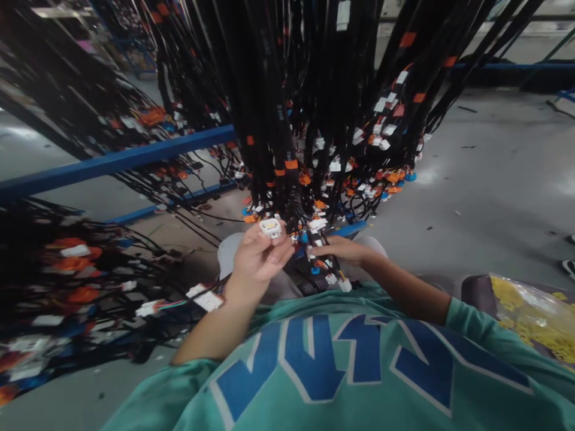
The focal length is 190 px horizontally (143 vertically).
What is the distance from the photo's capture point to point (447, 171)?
1333mm

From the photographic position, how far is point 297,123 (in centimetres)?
37.9

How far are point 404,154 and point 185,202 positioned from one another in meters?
1.061

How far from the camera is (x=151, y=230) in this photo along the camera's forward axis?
113.1cm

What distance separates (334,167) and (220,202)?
95.3cm

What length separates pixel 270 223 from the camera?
20.1 centimetres

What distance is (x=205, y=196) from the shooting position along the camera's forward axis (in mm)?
1050

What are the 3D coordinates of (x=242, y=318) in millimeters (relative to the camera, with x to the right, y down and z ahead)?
(-56, 174, 244)

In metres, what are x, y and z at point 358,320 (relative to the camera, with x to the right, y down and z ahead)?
(0.074, 0.144, 0.188)

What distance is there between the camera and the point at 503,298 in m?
0.430

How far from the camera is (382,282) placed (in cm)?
29.8

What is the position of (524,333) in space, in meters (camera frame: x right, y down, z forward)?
(0.545, 0.358, 0.387)

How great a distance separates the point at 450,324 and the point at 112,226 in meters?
0.862

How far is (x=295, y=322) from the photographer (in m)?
0.192

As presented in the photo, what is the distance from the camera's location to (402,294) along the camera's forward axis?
0.894 ft
